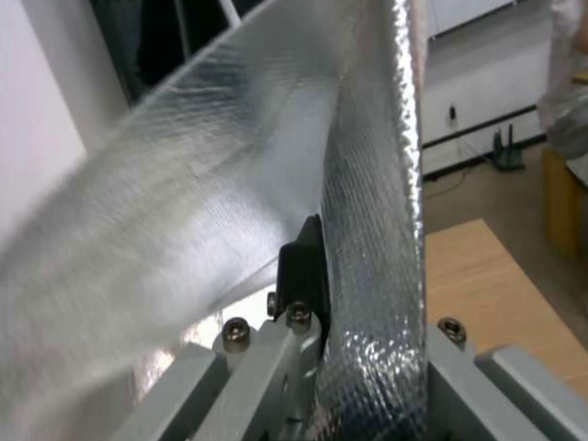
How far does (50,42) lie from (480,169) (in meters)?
2.79

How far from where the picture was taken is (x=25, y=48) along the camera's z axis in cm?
69.3

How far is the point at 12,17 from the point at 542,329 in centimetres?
107.0

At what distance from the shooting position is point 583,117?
4.300 feet

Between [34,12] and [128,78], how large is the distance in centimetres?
20.0

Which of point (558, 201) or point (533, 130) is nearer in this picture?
point (558, 201)

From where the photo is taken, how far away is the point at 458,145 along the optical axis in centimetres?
262.3

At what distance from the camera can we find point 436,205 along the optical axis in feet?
7.80

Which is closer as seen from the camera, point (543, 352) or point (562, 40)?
point (543, 352)

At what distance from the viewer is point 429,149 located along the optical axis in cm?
265.6

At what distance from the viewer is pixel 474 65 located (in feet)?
7.94

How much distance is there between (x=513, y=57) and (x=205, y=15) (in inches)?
93.43

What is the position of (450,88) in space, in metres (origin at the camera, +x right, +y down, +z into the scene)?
(1.243, -0.784, 2.492)

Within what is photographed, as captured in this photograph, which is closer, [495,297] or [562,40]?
[495,297]

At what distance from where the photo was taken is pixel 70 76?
755mm

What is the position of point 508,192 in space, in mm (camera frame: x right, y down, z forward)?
(1499, -145, 2182)

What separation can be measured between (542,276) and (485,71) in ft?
4.71

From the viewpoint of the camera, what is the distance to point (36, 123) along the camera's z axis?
0.74 meters

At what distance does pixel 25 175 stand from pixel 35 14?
11.25 inches

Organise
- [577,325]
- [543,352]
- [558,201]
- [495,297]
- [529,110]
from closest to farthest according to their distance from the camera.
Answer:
[543,352] → [495,297] → [577,325] → [558,201] → [529,110]

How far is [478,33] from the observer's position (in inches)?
92.68

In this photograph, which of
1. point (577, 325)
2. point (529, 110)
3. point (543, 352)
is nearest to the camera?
point (543, 352)

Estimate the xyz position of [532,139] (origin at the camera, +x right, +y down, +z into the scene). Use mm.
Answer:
(1959, -497, 2568)
